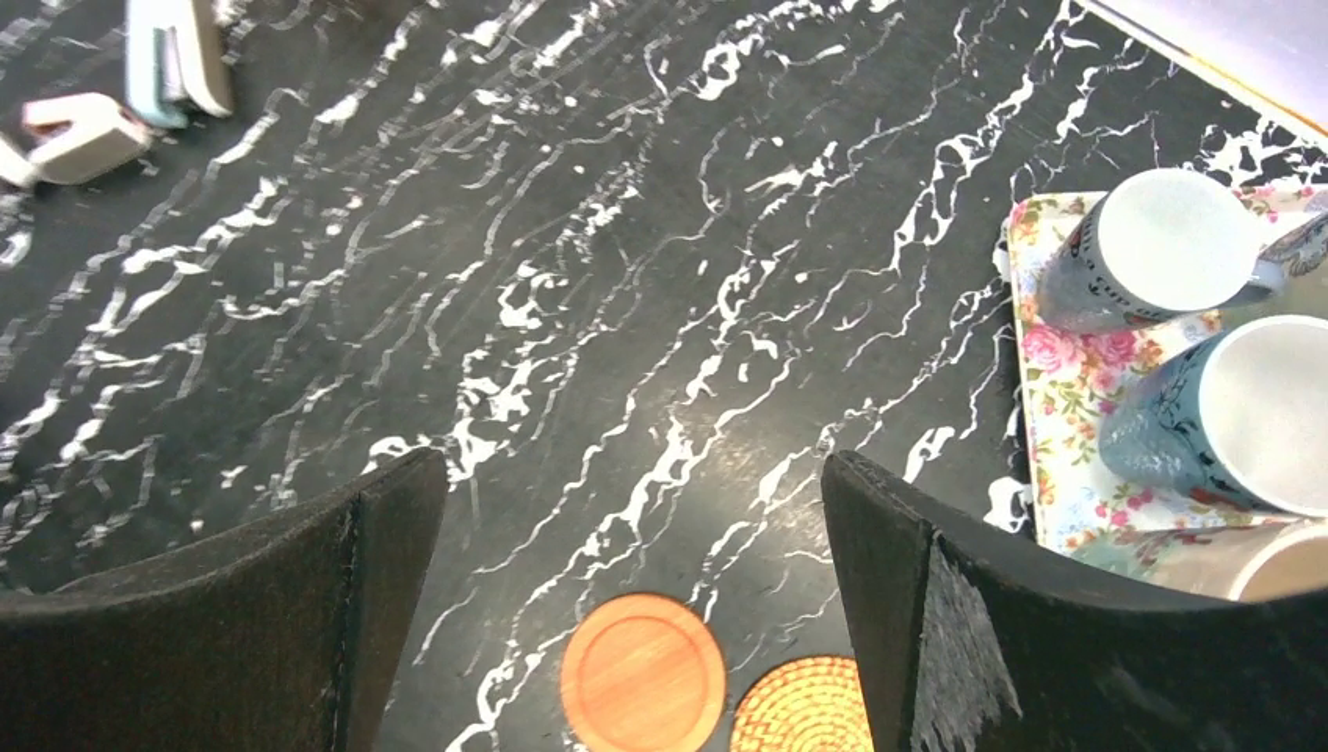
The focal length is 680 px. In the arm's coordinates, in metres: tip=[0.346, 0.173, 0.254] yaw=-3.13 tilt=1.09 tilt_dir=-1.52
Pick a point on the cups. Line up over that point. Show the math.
Cups: at (1165, 242)
Where the gripper would land: (680, 506)
Gap right in the picture ≈ 0.227 m
Gap up in the picture ≈ 0.111 m
Picture right, in the arm's axes = (cos(yaw), sin(yaw)) = (cos(-3.13), sin(-3.13)) = (-1.000, -0.012)
Picture up, in the arm's axes = (-sin(yaw), cos(yaw)) = (0.012, -1.000)
Move = gap right × picture right + gap up × picture up = 0.227 × (-1.000, -0.012) + 0.111 × (0.012, -1.000) = (-0.226, -0.114) m
Goal = tip + move = (0.346, 0.173) + (-0.226, -0.114) = (0.120, 0.059) m
Length of the move = √((-0.226)² + (-0.114)²) = 0.253 m
Lined up already (within 0.02 m)? 0.253 ≥ 0.02, so no
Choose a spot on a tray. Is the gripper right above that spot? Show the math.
Tray: at (1065, 368)
Where the gripper would land: (680, 506)
Gap right in the picture ≈ 0.221 m
Gap up in the picture ≈ 0.073 m
Picture right, in the arm's axes = (cos(yaw), sin(yaw)) = (cos(-3.13), sin(-3.13)) = (-1.000, -0.012)
Picture up, in the arm's axes = (-sin(yaw), cos(yaw)) = (0.012, -1.000)
Move = gap right × picture right + gap up × picture up = 0.221 × (-1.000, -0.012) + 0.073 × (0.012, -1.000) = (-0.220, -0.076) m
Goal = tip + move = (0.346, 0.173) + (-0.220, -0.076) = (0.126, 0.097) m
Length of the move = √((-0.220)² + (-0.076)²) = 0.233 m
Lined up (within 0.02 m)? 0.233 ≥ 0.02, so no
